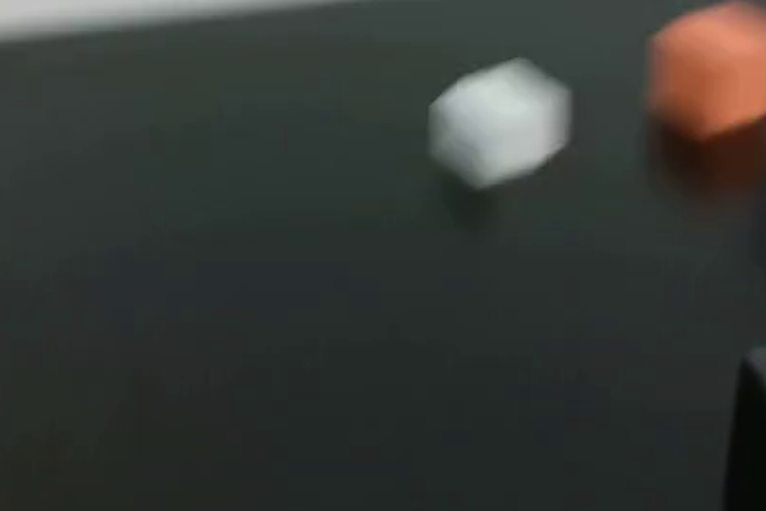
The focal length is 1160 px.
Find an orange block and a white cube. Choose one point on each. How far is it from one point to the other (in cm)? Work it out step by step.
Orange block: at (722, 64), depth ≈ 48.5 cm
White cube: at (502, 121), depth ≈ 46.1 cm
Offset in the image plane ≈ 9.7 cm
Depth offset = 48.5 − 46.1 = 2.4 cm
Straight-line distance = √(offset in the image plane² + depth offset²) = √(9.7² + 2.4²) = 10.0 cm
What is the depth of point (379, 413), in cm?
35.1
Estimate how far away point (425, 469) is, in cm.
33.1
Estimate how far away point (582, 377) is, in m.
0.366
